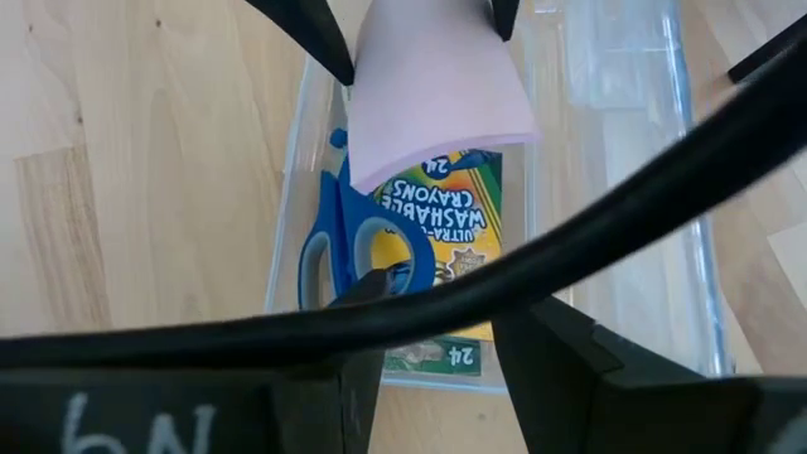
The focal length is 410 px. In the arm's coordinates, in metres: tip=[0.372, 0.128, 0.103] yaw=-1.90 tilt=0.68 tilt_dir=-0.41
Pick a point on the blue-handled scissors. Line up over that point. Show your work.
Blue-handled scissors: at (351, 218)
Spot straight below the gripper: (404, 331)
Offset right in the picture ~ -0.029 m
Offset up in the picture ~ 0.047 m
Picture right, in the arm's axes = (cos(yaw), sin(yaw)) = (cos(-1.90), sin(-1.90)) = (-0.323, -0.946)
Picture up, in the arm's axes = (-sin(yaw), cos(yaw)) = (0.946, -0.323)
Move = offset right * picture right + offset up * picture up = -0.029 * (-0.323, -0.946) + 0.047 * (0.946, -0.323) = (0.054, 0.012) m
Target = tip + move = (0.372, 0.128) + (0.054, 0.012) = (0.426, 0.140) m
Length of the move = sqrt(0.054**2 + 0.012**2) = 0.055 m
Lined up before moving (within 0.02 m)? 0.055 >= 0.02, so no
